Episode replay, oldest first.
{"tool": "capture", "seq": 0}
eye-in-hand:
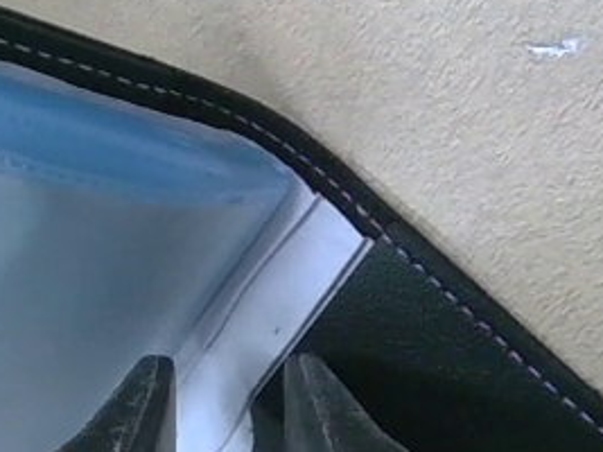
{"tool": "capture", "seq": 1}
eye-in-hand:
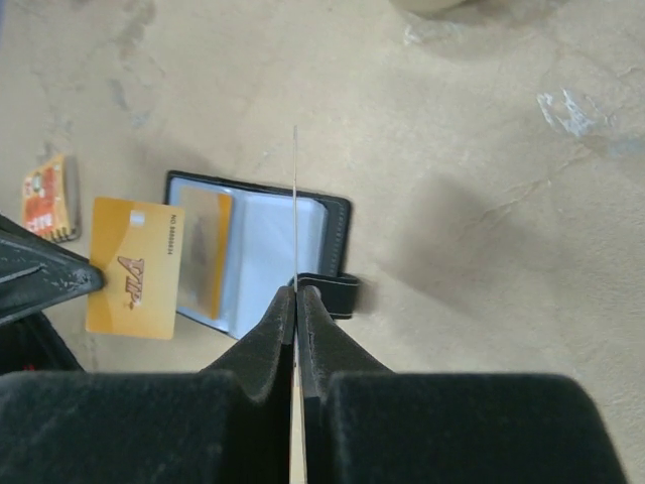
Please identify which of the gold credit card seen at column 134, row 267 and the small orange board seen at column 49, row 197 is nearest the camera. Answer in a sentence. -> The gold credit card is nearer.
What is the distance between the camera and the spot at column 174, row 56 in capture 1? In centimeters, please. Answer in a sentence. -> It's 32.5 centimetres away.
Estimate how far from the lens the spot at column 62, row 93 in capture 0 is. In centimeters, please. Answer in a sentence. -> That's 13.1 centimetres.
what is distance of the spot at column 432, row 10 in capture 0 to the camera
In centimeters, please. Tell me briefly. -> Maybe 13.7 centimetres.
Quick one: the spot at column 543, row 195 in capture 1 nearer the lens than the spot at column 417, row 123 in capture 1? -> yes
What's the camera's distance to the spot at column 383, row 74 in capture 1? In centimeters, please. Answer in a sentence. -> That's 23.1 centimetres.
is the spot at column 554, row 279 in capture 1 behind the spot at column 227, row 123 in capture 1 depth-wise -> no
